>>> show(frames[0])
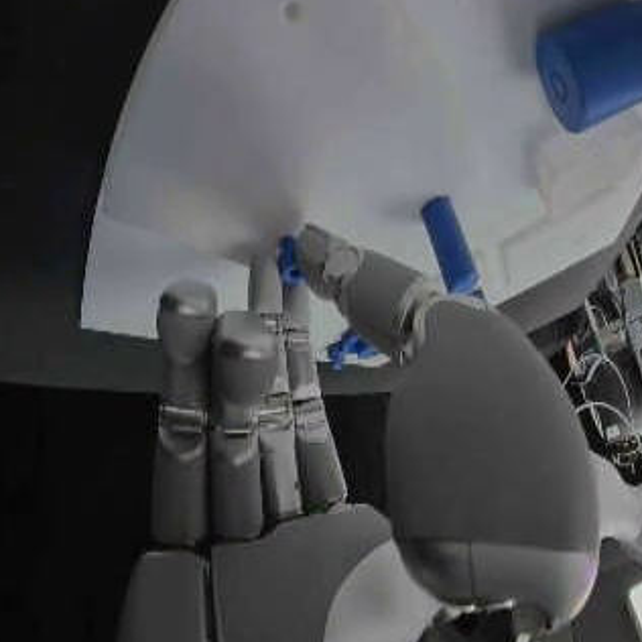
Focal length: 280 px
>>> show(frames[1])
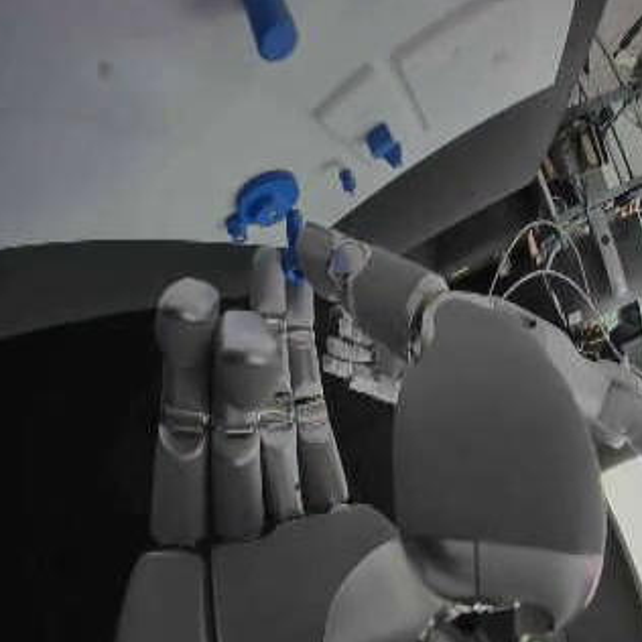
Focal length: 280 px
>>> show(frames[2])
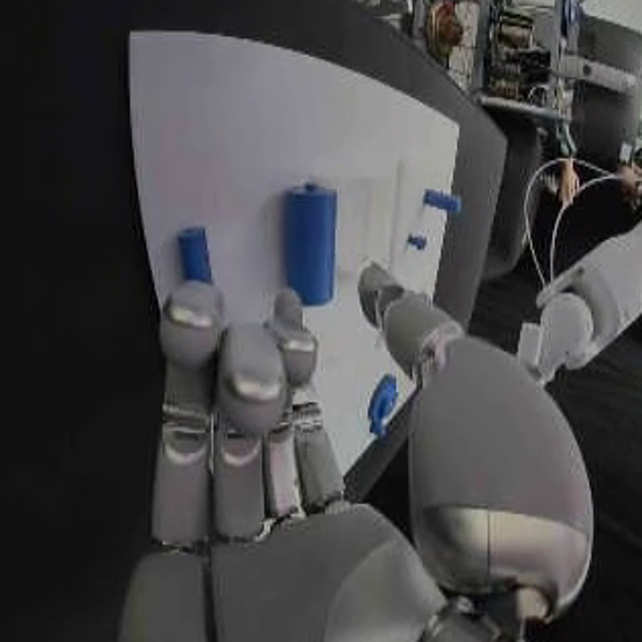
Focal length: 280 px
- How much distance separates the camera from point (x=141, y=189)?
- 109 mm
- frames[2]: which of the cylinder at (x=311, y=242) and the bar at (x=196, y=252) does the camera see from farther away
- the cylinder
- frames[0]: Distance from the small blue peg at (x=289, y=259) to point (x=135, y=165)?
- 71 mm
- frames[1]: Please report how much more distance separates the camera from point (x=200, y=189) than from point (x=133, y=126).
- 84 mm
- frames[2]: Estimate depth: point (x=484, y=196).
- 514 mm
